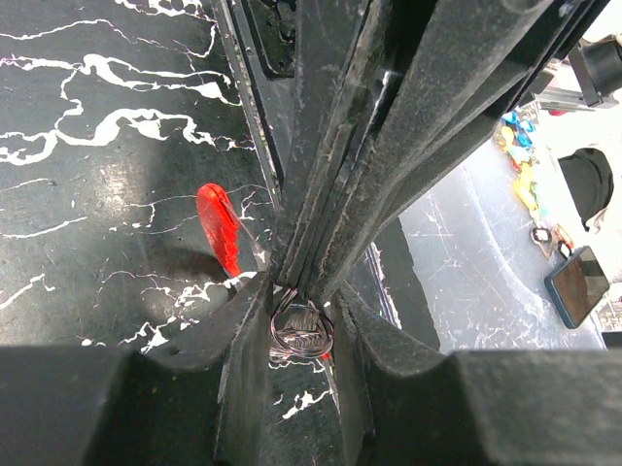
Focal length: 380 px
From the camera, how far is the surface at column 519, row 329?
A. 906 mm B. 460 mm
B
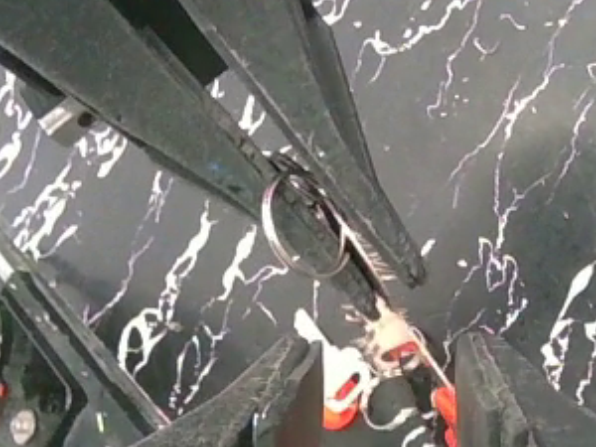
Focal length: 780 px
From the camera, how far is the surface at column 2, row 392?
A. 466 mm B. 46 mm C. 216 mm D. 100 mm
A
